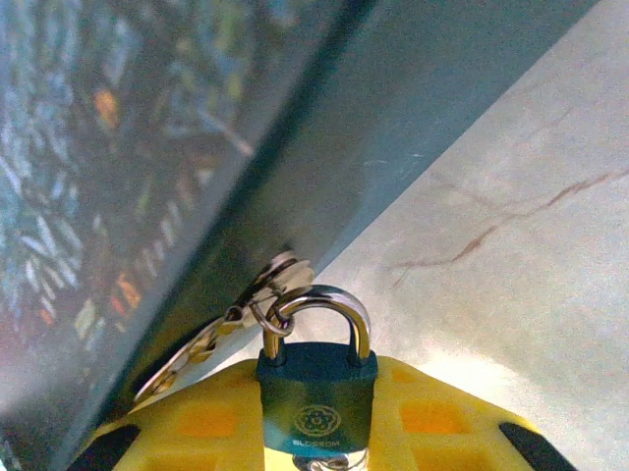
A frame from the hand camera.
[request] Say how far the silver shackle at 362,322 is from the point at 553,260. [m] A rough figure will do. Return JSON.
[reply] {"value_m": 0.04}
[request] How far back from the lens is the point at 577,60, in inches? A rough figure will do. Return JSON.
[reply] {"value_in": 3}
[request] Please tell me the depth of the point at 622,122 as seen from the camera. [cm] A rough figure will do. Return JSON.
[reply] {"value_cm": 7}
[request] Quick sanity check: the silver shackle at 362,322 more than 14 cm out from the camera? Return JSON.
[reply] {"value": false}
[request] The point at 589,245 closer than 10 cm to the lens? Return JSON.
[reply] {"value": true}
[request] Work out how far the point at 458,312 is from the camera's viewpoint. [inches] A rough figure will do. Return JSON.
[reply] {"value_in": 4}
